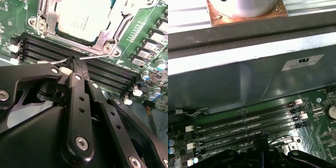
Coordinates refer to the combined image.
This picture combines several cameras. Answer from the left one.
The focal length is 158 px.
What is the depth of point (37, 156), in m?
0.059
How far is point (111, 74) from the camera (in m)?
0.187
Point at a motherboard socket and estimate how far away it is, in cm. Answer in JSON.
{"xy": [119, 12], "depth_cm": 13.2}
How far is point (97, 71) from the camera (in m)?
0.188
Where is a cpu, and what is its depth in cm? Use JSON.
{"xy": [83, 14], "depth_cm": 13.8}
